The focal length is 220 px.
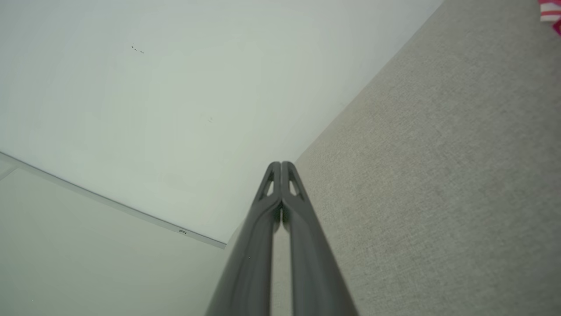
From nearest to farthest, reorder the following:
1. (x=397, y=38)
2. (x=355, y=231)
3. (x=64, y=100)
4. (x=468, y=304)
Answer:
(x=468, y=304) < (x=355, y=231) < (x=397, y=38) < (x=64, y=100)

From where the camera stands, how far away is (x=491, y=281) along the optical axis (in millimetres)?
128

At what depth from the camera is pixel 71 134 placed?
0.716m

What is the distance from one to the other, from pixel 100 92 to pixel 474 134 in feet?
2.823

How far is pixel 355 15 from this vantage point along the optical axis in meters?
0.478

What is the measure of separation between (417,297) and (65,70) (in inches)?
36.06

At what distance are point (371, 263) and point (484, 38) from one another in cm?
25.5

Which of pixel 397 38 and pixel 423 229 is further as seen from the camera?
pixel 397 38

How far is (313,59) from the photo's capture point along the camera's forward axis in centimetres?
54.7

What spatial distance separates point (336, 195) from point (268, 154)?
1.537 feet

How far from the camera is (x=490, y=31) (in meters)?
0.206

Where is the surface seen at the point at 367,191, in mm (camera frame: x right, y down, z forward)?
(104, 42, 253)

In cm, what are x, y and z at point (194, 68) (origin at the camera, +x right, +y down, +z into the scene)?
(-23.9, -24.4, 59.5)

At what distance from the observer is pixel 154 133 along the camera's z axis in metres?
0.736

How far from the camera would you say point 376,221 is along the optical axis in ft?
0.730

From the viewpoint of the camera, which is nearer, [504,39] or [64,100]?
[504,39]

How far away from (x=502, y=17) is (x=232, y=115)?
60.0 centimetres

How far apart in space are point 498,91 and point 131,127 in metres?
0.859

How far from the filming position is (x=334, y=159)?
35.9 centimetres

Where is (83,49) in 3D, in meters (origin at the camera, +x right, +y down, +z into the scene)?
(-0.533, -0.289, 0.555)

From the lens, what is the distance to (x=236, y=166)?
0.801 metres

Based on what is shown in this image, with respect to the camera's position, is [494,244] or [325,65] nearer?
[494,244]

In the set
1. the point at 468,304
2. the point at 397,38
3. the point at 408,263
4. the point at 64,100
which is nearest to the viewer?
the point at 468,304
